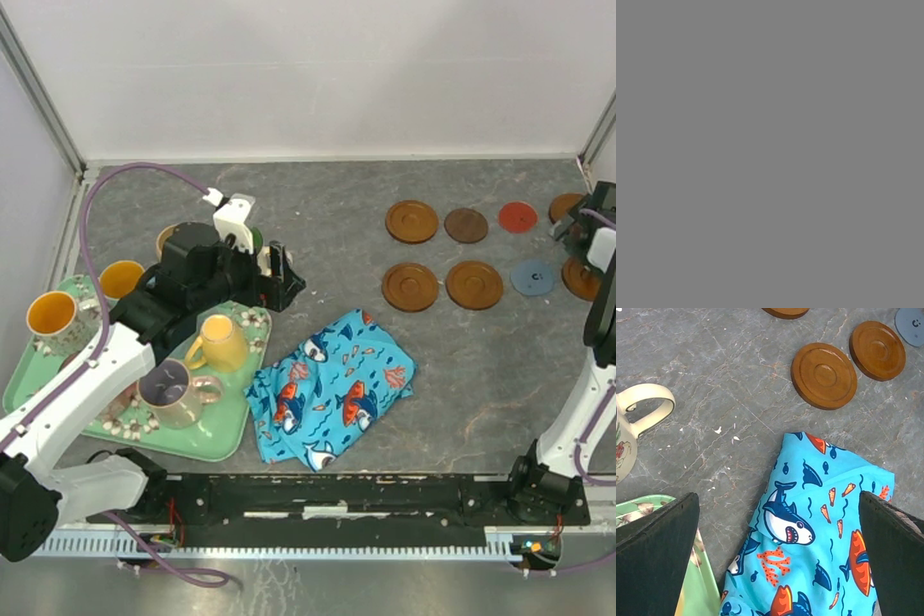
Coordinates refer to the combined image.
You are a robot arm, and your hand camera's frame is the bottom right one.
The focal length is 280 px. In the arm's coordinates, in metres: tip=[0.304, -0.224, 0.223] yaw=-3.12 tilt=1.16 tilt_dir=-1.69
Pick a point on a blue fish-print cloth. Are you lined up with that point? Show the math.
Blue fish-print cloth: pixel (813, 527)
Spot straight below the gripper: (727, 520)
Error right in the image ≈ 0.095 m
Error up in the image ≈ -0.009 m
Image right, in the arm's axes = (cos(yaw), sin(yaw)) = (cos(-3.12), sin(-3.12)) = (-1.000, -0.022)
Image up, in the arm's axes = (-sin(yaw), cos(yaw)) = (0.022, -1.000)
Move = error right × image right + error up × image up = 0.095 × (-1.000, -0.022) + (-0.009) × (0.022, -1.000) = (-0.095, 0.007) m
Target = tip + move = (0.304, -0.224) + (-0.095, 0.007) = (0.209, -0.217) m
Distance to move = √((-0.095)² + 0.007²) = 0.095 m
Lined up (within 0.02 m)? 0.095 ≥ 0.02, so no
